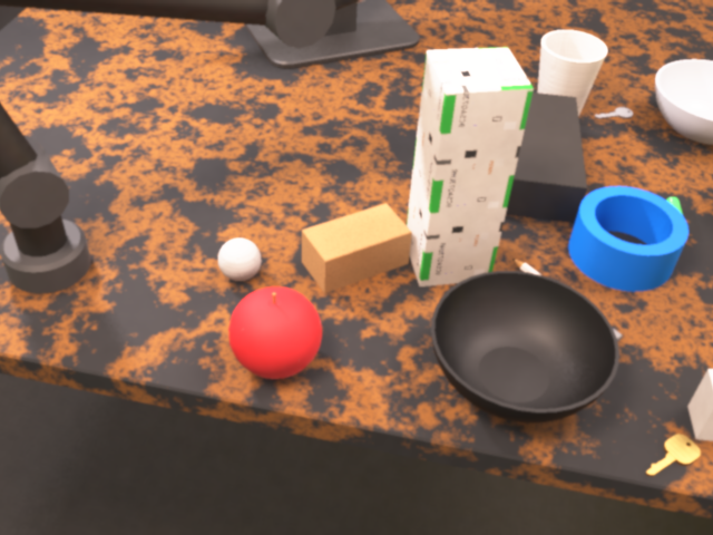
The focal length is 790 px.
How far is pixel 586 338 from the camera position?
68.3 cm

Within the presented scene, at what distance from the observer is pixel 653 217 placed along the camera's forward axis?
801mm

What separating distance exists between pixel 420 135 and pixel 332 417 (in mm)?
258

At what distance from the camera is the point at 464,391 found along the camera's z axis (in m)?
0.61

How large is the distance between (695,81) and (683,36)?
197mm

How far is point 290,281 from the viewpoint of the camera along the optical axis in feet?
2.49

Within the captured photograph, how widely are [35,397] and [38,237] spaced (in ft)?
3.61

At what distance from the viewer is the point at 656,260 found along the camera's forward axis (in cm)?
74.1

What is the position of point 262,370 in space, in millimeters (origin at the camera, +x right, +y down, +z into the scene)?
(-75, 83, 639)

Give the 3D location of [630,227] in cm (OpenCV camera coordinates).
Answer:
(28.6, -4.1, 82.6)

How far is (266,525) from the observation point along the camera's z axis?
4.900ft

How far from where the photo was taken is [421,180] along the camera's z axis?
28.19 inches

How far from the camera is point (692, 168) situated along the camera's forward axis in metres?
0.92

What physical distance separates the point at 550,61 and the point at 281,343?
0.52 meters

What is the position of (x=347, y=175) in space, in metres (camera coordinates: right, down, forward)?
(-0.011, -0.102, 0.884)

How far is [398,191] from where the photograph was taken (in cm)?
86.7

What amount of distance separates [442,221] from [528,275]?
3.55 inches
